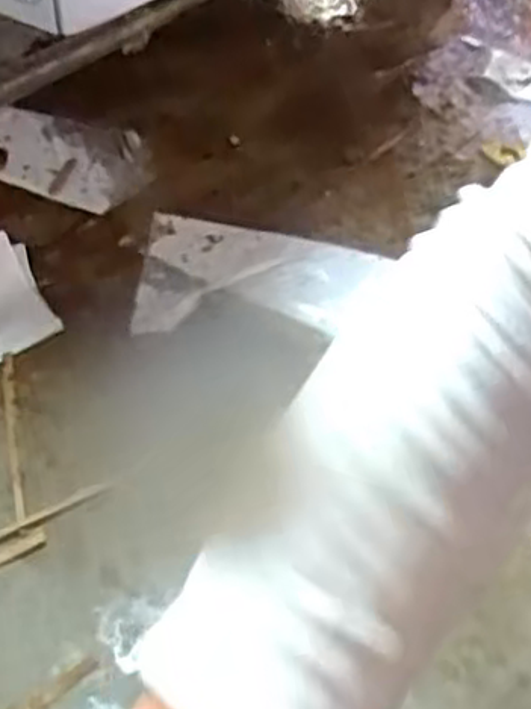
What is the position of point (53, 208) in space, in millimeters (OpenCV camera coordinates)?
(-187, -128, 869)

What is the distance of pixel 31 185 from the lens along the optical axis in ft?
2.88

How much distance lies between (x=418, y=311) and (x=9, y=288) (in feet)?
1.69

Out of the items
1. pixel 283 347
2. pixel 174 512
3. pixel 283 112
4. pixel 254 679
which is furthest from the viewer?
pixel 283 112

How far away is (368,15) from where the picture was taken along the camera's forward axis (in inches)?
41.78

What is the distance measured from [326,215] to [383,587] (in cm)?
60.6

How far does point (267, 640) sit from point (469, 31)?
3.052 feet

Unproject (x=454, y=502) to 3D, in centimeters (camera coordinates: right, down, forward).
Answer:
(5.0, 3.8, 27.6)

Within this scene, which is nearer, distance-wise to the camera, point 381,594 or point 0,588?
point 381,594

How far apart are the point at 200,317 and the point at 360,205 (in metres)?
0.20

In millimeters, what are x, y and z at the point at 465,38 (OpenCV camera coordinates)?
(217, -340, 1055)

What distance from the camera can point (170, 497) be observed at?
0.66 meters

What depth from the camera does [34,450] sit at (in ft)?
2.23

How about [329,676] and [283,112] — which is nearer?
[329,676]

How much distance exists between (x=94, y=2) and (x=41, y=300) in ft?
0.78

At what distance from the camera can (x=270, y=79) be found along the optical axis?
96.4cm

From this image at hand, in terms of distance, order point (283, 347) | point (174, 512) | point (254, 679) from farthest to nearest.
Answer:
point (283, 347) → point (174, 512) → point (254, 679)

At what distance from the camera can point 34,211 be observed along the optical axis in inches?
33.93

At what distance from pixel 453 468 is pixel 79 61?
54.6 centimetres

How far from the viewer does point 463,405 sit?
0.898 ft

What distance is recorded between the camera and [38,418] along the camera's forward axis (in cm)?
69.5

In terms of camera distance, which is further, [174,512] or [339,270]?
[339,270]

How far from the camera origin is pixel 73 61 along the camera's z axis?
71.7 cm
